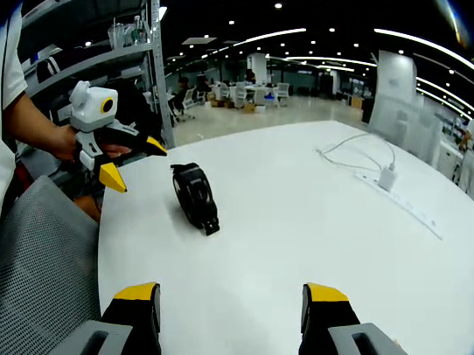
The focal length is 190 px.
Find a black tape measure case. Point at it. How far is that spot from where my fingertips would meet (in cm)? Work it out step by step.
Where the fingertips would meet: at (236, 278), depth ≈ 12.5 cm
Black tape measure case: at (192, 189), depth ≈ 26.3 cm
Ahead = object depth − fingertip depth = 26.3 − 12.5 = 13.8 cm
Right of the fingertips ≈ -5.8 cm
Down from the fingertips ≈ -6.8 cm
Distance = √(ahead² + right² + down²) = √(13.8² + (-5.8)² + (-6.8)²) = 16.4 cm
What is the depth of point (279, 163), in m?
0.448
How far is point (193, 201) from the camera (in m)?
0.266
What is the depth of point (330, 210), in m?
0.299
